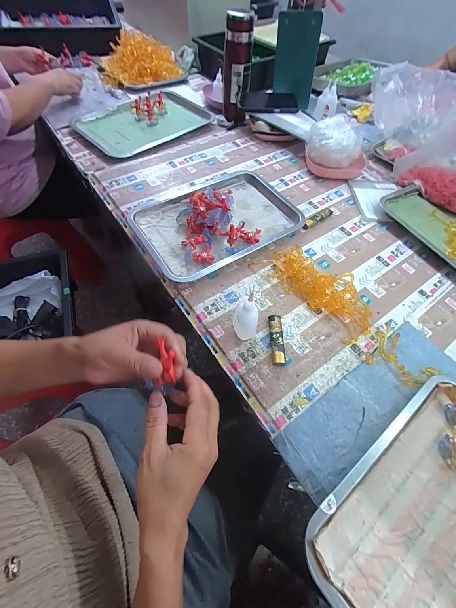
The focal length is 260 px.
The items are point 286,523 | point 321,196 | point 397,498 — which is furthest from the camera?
point 286,523

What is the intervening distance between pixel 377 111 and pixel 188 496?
1.001 metres

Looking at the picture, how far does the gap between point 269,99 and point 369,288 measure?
0.617 meters

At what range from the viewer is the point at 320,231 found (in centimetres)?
53.8

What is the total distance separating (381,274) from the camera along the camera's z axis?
489 mm

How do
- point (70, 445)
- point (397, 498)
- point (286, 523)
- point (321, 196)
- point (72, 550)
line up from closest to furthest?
point (72, 550) < point (397, 498) < point (70, 445) < point (321, 196) < point (286, 523)

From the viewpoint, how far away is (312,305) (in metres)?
0.439

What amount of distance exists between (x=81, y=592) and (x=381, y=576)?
30.3cm

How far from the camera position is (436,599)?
10.36 inches

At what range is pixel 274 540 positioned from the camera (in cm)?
80.6

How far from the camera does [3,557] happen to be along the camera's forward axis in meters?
0.213

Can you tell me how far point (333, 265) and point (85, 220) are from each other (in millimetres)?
1179

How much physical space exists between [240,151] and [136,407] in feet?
2.128

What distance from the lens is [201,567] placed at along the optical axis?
0.349 meters

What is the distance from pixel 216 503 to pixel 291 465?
185mm

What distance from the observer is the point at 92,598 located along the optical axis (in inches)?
10.65

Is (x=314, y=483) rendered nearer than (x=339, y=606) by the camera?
No

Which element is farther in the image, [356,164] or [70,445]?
[356,164]

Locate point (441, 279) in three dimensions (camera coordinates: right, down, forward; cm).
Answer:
(39.4, -4.5, 49.0)

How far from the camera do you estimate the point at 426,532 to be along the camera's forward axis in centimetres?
29.1

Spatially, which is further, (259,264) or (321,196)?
(321,196)

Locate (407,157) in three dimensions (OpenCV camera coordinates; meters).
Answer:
(0.418, -0.341, 0.618)

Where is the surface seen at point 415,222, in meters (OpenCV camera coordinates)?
(0.395, -0.171, 0.556)
